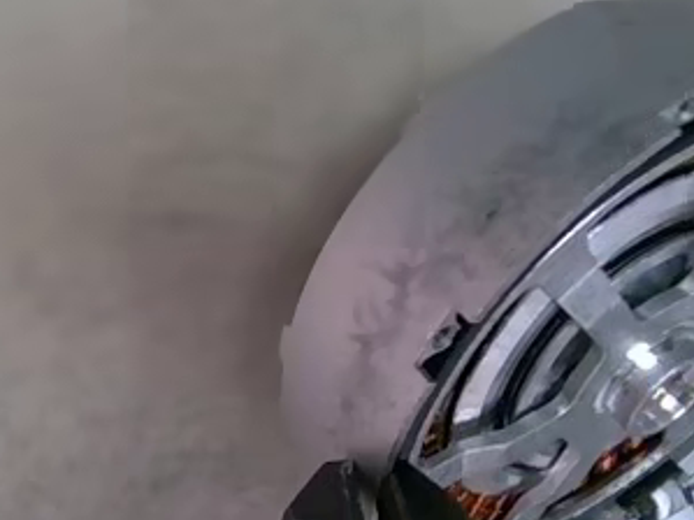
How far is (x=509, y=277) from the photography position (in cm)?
8.8

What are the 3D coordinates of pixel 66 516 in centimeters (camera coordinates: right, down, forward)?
(-4.1, 3.8, 12.9)

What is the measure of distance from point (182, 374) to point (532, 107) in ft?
0.217

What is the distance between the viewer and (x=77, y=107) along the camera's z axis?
0.117m

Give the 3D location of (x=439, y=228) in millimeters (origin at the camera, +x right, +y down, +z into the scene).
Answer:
(9, -3, 97)

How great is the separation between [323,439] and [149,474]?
0.046 m

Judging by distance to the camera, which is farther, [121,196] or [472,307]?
[121,196]

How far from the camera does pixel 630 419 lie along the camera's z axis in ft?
0.414

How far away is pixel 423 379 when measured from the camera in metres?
0.096

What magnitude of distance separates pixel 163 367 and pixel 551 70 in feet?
0.224

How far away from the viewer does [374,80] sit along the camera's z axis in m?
0.139

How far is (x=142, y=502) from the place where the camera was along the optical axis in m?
0.136

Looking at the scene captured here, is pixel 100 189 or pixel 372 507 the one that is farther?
pixel 100 189

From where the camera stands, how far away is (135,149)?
0.122m

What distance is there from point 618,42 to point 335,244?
0.121 feet

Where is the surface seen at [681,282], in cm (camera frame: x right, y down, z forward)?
(4.2, 0.3, 11.9)

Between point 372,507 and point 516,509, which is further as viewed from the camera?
point 516,509

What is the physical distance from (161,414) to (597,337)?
2.46 inches

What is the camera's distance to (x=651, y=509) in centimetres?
14.2

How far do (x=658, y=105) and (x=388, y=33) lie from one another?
5.7cm

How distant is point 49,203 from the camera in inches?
4.64
